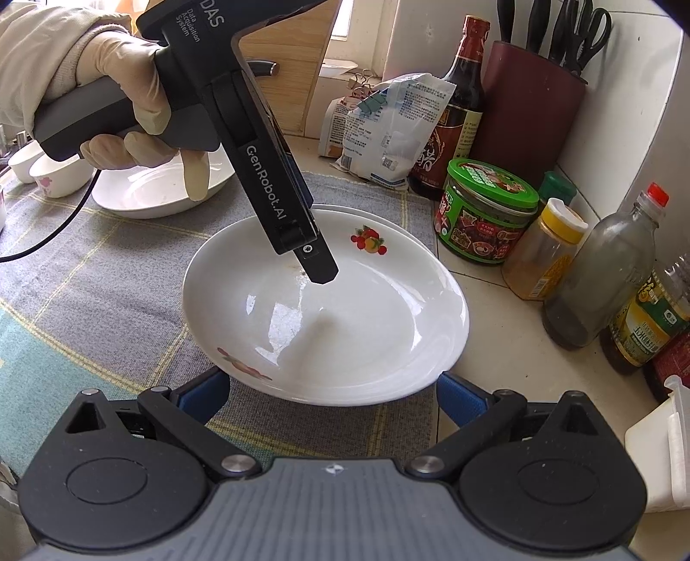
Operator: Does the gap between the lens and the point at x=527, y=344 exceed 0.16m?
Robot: Yes
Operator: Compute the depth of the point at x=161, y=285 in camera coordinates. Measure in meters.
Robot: About 0.234m from the camera.
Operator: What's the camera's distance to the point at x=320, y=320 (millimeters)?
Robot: Roughly 204mm from the viewpoint.
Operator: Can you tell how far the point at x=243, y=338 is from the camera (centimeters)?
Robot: The depth is 18.2cm.
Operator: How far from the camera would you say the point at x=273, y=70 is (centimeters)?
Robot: Somewhere near 30.9cm.
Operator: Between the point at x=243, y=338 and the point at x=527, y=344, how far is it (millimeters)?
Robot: Roughly 234mm in a straight line.
